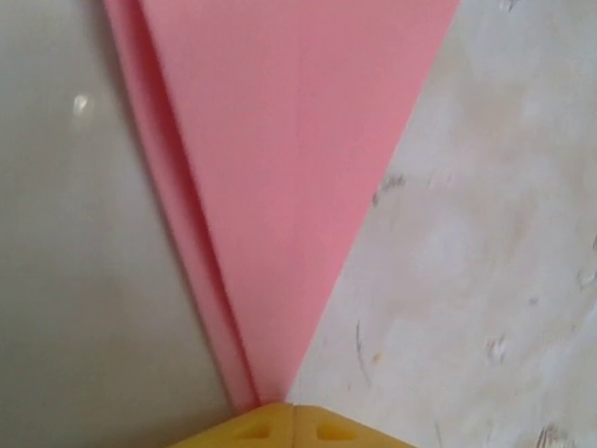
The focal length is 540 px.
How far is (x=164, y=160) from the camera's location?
3.02 inches

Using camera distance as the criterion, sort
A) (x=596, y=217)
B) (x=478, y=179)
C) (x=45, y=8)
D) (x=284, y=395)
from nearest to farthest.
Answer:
(x=45, y=8) < (x=284, y=395) < (x=478, y=179) < (x=596, y=217)

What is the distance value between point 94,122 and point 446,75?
0.219 ft

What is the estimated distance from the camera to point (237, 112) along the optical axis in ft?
0.26

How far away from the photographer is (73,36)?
69 millimetres

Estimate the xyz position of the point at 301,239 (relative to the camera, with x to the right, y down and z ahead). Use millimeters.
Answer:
(0, 3, 91)

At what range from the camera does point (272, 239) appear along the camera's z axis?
0.288ft

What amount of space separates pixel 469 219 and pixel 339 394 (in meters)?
0.05

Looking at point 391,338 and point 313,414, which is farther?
point 391,338

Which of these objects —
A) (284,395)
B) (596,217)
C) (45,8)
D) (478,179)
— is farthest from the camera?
(596,217)

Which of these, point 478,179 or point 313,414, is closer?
point 313,414

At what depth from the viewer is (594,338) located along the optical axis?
0.15m

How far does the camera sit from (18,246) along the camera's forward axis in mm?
68

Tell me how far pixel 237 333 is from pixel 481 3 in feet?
0.26

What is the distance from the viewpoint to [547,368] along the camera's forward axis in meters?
0.14

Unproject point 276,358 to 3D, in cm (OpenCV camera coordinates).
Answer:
(-0.4, 2.3, 9.1)

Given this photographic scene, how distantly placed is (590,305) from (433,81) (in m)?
0.08

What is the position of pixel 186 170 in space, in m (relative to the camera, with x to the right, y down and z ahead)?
(-0.016, -0.008, 0.078)

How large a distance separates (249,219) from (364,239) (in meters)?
0.03

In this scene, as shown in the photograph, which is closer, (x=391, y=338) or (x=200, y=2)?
(x=200, y=2)

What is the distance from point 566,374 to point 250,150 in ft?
0.36

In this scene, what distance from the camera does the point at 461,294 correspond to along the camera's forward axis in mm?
115

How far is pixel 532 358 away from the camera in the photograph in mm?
132
